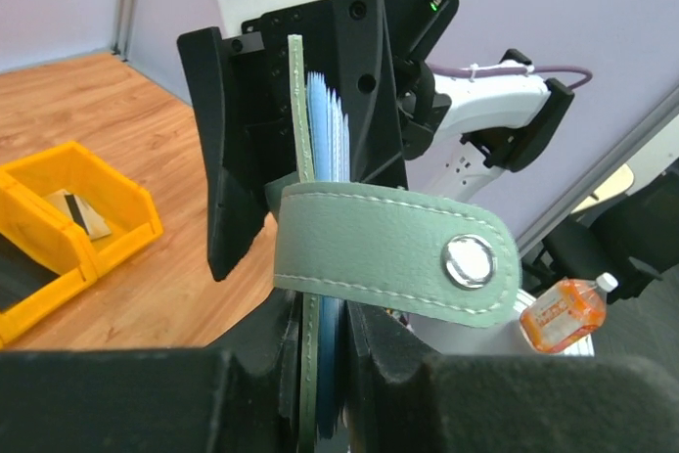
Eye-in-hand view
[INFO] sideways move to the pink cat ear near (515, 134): No pink cat ear in view.
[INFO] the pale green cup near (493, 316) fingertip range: No pale green cup in this image.
